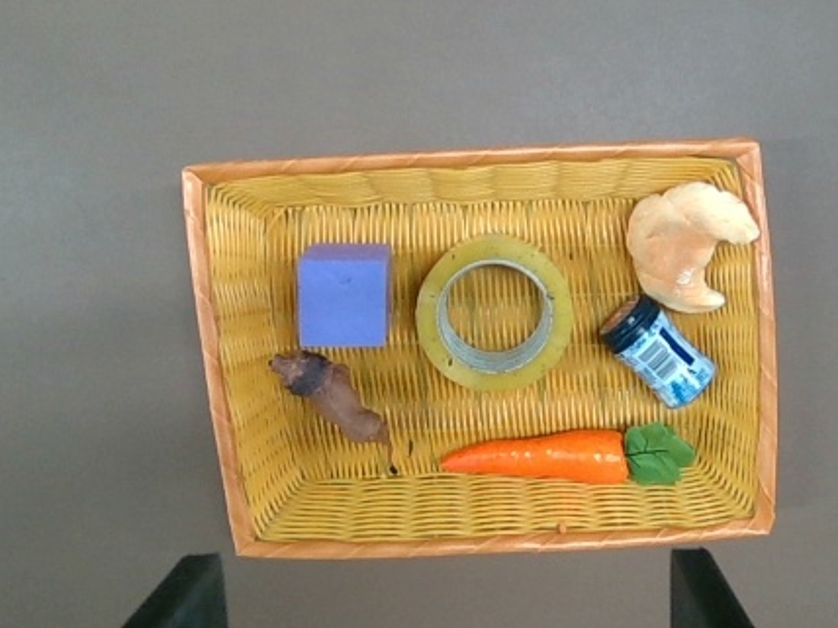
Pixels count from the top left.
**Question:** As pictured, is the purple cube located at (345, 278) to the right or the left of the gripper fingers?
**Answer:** Left

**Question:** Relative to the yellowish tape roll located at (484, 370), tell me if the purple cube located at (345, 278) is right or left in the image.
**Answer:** Left

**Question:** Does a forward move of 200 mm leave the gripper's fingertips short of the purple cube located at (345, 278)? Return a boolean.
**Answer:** True

